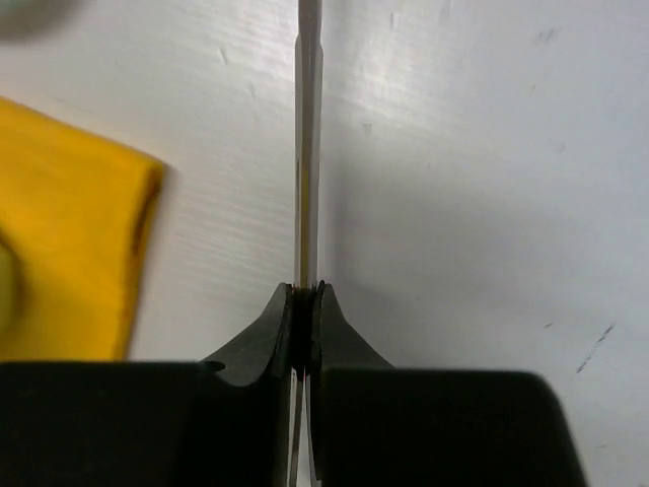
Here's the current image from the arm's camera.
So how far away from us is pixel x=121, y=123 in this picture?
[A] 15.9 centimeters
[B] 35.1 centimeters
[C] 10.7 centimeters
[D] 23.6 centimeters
[A]
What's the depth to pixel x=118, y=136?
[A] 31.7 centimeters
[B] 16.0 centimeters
[B]
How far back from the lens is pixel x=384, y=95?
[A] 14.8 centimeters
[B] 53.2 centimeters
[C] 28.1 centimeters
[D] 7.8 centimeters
[A]
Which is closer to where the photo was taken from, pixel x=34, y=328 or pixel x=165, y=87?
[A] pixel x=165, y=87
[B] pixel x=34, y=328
[A]
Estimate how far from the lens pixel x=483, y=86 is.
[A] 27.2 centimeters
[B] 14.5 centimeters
[B]
